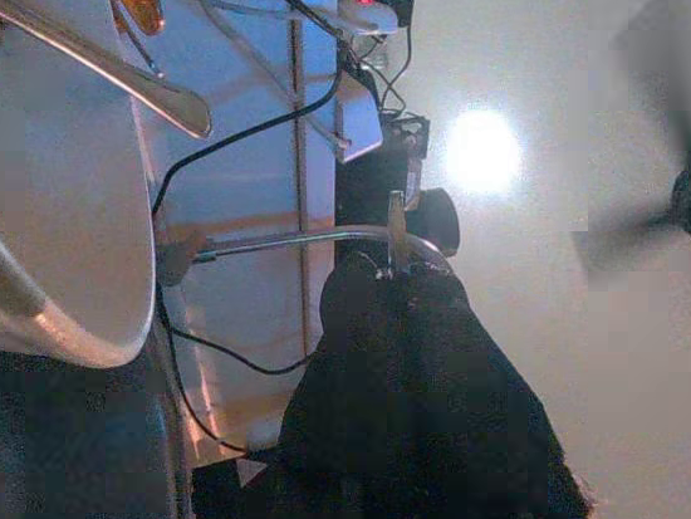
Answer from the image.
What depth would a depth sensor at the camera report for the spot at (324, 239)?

572 mm.

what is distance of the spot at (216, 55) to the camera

I'd estimate 449 mm.

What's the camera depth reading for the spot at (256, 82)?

It's roughly 471 mm from the lens.

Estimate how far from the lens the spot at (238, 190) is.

Maybe 537 mm.

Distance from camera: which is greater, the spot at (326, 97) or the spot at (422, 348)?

That would be the spot at (326, 97).

